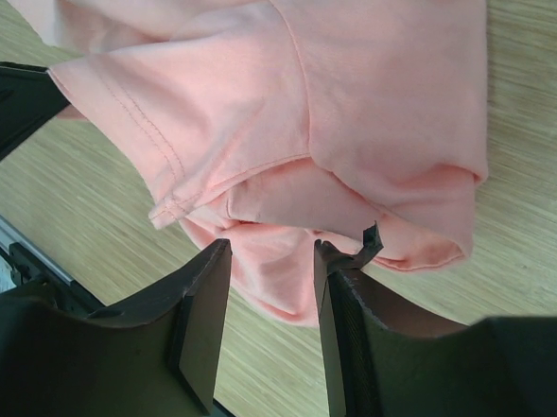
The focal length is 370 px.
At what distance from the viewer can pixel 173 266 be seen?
347 millimetres

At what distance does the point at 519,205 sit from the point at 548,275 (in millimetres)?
39

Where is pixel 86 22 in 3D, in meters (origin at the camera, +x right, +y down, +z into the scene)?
(-0.145, -0.140, 0.274)

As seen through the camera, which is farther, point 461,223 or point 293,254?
point 293,254

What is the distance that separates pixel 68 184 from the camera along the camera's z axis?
0.407 m

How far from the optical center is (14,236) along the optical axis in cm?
51.2

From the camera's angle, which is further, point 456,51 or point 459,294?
point 459,294

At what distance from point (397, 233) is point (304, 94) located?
77 millimetres

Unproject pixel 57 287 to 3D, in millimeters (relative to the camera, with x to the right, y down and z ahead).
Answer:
(-277, 99, 461)

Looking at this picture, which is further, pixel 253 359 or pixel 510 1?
pixel 253 359

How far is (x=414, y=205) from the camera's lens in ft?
0.486

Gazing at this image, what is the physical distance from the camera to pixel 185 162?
0.193 m

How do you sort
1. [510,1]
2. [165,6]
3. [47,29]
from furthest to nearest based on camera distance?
[47,29] → [165,6] → [510,1]

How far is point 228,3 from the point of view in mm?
204

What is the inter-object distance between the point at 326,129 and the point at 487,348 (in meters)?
0.123

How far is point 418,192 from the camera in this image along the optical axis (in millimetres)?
148

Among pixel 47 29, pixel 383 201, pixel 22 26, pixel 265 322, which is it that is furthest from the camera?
pixel 22 26

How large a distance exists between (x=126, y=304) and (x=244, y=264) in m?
0.152

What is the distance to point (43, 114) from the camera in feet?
0.706

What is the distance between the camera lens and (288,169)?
16.3 cm

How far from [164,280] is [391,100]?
4.39 inches

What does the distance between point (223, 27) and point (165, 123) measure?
0.191ft

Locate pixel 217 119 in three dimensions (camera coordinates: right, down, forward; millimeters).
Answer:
(-30, -43, 180)
